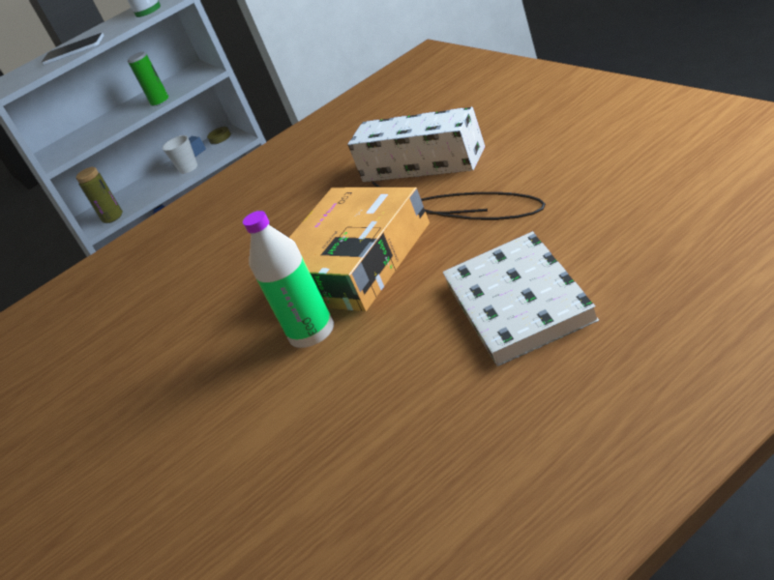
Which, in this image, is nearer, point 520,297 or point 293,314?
point 520,297

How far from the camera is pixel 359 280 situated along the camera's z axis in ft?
4.078

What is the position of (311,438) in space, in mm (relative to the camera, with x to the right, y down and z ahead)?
(-90, 176, 1098)

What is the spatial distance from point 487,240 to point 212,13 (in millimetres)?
4421

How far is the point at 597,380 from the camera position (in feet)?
3.332

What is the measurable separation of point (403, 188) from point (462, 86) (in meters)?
0.444

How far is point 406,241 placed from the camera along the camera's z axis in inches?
52.51

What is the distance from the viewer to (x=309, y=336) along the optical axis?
1.233 m

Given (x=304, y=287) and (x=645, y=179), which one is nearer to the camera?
(x=304, y=287)

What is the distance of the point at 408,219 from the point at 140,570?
23.59 inches

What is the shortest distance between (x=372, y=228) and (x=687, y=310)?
17.66 inches

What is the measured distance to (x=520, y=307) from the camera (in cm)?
112.1

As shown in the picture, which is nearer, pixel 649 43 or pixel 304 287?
pixel 304 287

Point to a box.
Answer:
(359, 242)

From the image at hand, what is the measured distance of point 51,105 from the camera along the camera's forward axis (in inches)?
95.63

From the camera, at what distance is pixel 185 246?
1.588 meters

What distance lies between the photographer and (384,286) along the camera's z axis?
1.293m

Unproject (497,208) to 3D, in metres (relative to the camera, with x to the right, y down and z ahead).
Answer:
(0.162, -0.119, 1.353)
